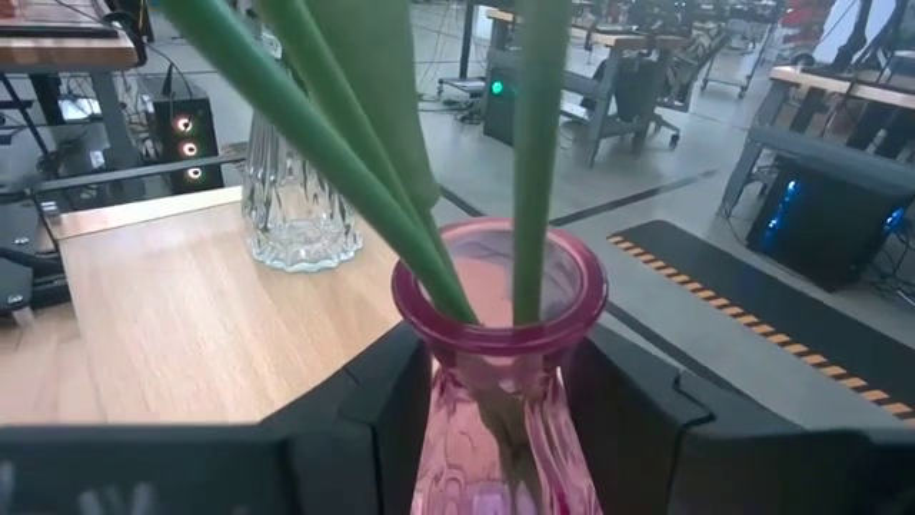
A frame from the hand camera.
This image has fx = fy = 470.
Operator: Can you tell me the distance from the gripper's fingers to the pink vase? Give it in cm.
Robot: Something like 2.9 cm.
